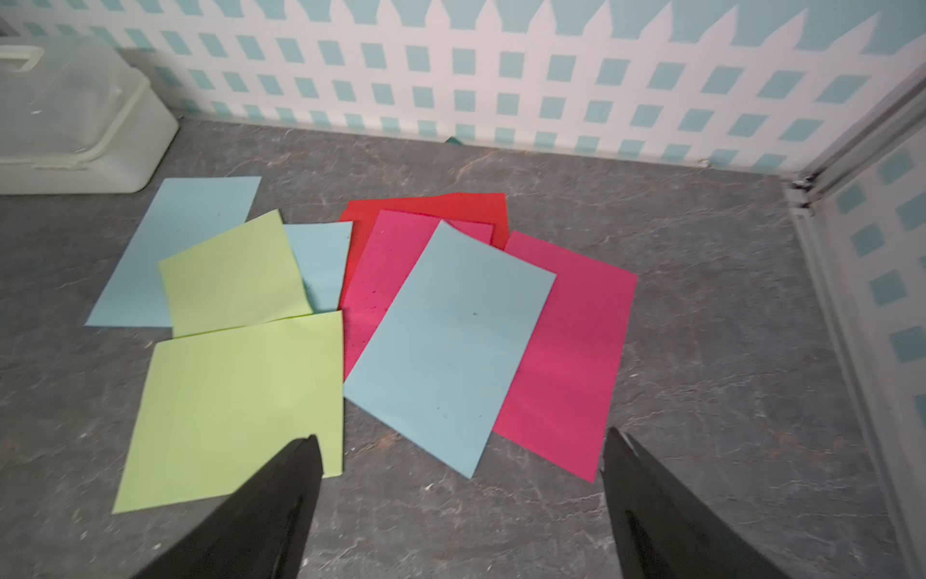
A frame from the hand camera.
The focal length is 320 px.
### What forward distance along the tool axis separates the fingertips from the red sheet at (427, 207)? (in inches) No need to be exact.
Something like 14 inches.

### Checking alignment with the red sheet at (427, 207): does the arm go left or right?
left

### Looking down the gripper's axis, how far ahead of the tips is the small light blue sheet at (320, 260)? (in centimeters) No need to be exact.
Approximately 30 centimeters.

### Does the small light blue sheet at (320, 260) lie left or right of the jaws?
Left, that's it.

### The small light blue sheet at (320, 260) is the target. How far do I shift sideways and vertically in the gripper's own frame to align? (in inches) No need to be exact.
You'd move 7 inches left and 3 inches down.

